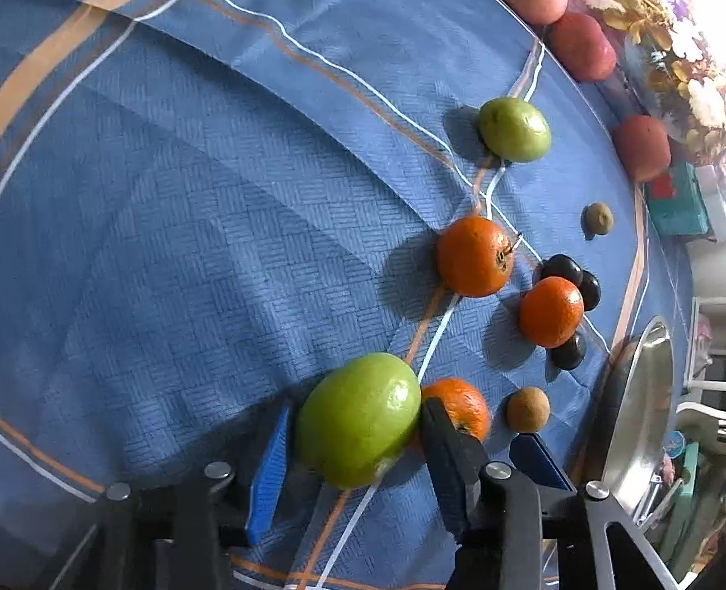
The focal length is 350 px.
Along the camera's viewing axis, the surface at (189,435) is 10.3 cm out.
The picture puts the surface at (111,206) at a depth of 9.6 cm.
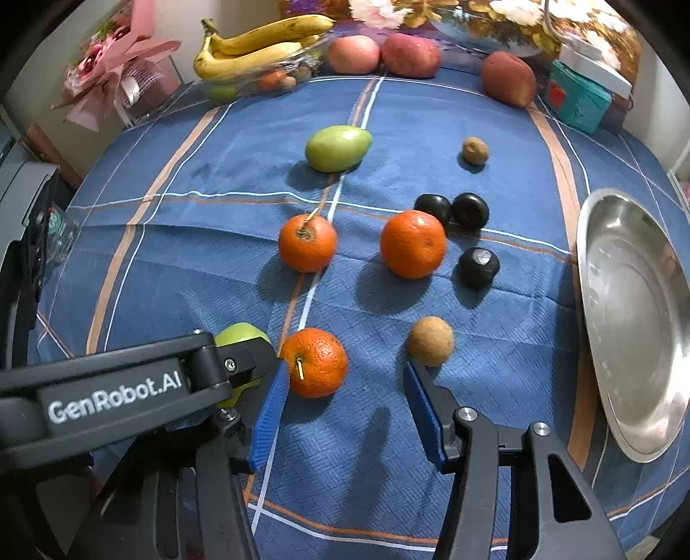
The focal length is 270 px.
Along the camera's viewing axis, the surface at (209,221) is 19.8 cm out.
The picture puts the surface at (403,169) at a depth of 19.1 cm.
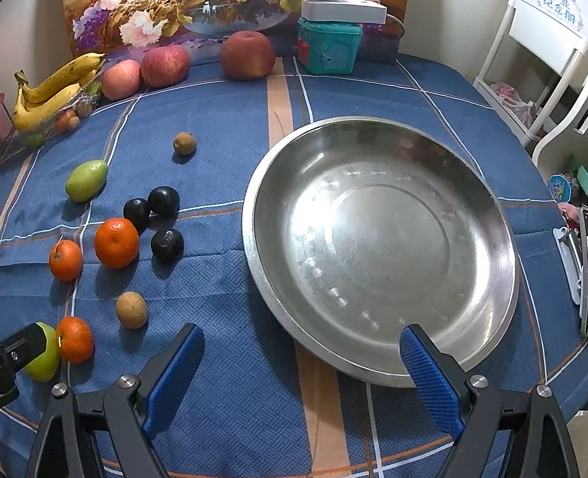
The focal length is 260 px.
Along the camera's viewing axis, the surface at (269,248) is 18.0 cm out.
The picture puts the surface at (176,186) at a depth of 22.4 cm.
